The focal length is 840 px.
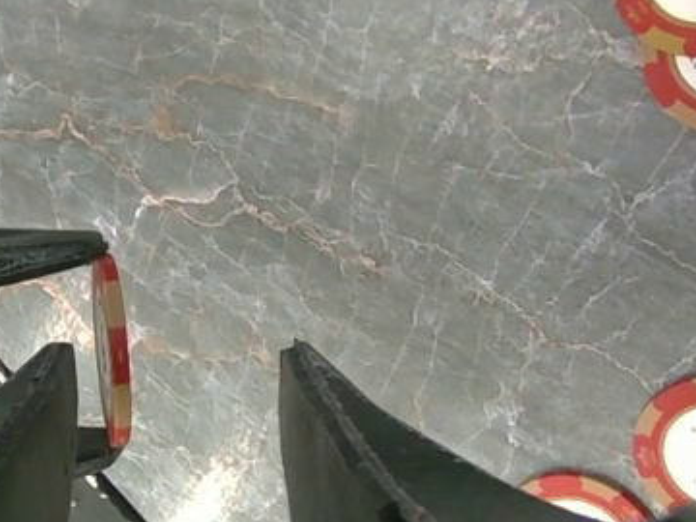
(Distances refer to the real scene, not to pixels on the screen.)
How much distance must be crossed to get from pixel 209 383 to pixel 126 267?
52mm

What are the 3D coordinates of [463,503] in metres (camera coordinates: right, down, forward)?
(0.010, 0.022, 0.081)

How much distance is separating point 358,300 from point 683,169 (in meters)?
0.092

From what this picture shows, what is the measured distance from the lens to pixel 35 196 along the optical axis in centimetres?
31.2

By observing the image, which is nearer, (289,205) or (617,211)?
(617,211)

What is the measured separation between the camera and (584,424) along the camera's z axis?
23.1 centimetres

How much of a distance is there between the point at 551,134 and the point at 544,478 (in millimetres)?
90

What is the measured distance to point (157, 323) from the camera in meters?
0.293

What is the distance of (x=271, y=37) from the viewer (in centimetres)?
25.3

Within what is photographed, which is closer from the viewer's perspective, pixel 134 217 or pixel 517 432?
pixel 517 432

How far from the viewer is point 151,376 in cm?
29.9

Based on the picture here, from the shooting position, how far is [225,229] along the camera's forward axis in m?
0.273

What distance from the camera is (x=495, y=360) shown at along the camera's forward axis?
0.238 meters

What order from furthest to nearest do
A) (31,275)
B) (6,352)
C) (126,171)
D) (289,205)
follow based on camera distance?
(6,352), (126,171), (289,205), (31,275)

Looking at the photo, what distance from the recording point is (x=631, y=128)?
214 mm

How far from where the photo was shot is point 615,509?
0.228m

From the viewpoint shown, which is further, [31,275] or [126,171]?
[126,171]

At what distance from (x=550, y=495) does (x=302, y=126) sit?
0.124 m

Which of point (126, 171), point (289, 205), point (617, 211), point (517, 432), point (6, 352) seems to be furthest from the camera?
point (6, 352)

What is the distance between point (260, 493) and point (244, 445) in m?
0.017

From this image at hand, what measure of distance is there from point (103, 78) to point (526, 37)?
14.6 centimetres

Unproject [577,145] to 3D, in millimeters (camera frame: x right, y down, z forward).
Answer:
(55, -28, 220)

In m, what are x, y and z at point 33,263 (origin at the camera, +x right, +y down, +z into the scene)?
(-0.060, 0.001, 0.152)
